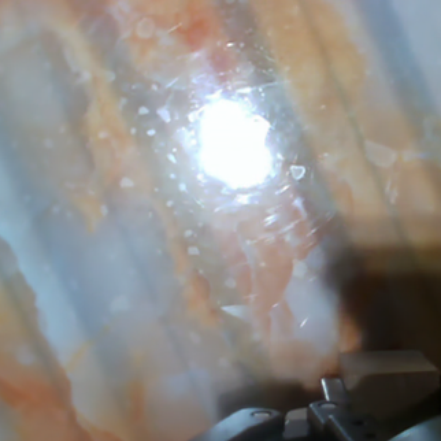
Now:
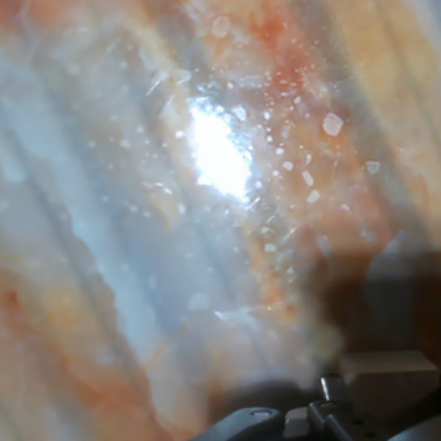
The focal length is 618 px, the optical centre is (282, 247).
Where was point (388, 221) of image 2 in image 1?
[312, 227]
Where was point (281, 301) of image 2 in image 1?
[204, 305]
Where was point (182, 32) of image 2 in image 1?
[107, 32]
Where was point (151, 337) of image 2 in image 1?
[73, 338]
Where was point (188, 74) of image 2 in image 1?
[112, 75]
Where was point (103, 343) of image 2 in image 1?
[25, 342]
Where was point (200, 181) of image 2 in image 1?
[123, 183]
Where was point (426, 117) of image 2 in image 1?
[352, 122]
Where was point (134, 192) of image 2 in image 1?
[57, 192]
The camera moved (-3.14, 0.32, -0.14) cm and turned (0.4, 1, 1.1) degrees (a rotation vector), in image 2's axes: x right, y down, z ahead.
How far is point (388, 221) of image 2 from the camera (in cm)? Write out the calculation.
Match in image 1: (312, 227)
Lens distortion: small
Corrected for the turn = (312, 227) rotated by (-0.4, -1, -1.1) degrees = (301, 231)
Shift in x = 301 - 388 = -87 px
Pixels from centre = 301 - 282 = 19 px
Depth = (focal length * move right - pixels from centre * move ahead) / shift = (618 * (-3.14) - 19 * (-0.14)) / (-87) = (-1940.52 - (-2.66)) / (-87) = -1937.86 / (-87) = 22.3 cm
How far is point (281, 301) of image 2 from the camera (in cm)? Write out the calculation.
Match in image 1: (204, 305)
Lens distortion: small
Corrected for the turn = (204, 305) rotated by (-0.4, -1, -1.1) degrees = (194, 311)
Shift in x = 194 - 281 = -87 px
Pixels from centre = 194 - 282 = -88 px
Depth = (focal length * move right - pixels from centre * move ahead) / shift = (618 * (-3.14) - (-88) * (-0.14)) / (-87) = (-1940.52 - 12.32) / (-87) = -1952.84 / (-87) = 22.4 cm
